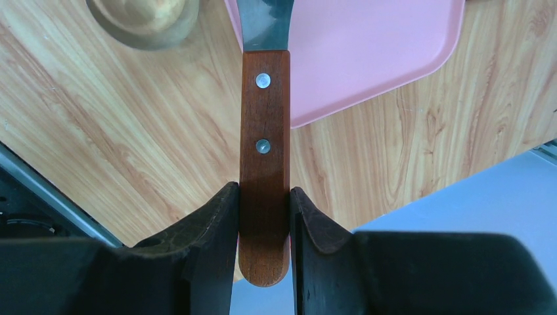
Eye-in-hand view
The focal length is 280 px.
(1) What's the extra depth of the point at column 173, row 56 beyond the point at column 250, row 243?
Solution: The point at column 173, row 56 is farther by 10 cm.
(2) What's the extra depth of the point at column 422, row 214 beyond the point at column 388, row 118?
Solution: The point at column 422, row 214 is farther by 17 cm.
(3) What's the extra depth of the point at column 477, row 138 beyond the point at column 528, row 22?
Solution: The point at column 477, row 138 is farther by 10 cm.
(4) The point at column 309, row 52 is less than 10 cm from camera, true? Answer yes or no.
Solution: no
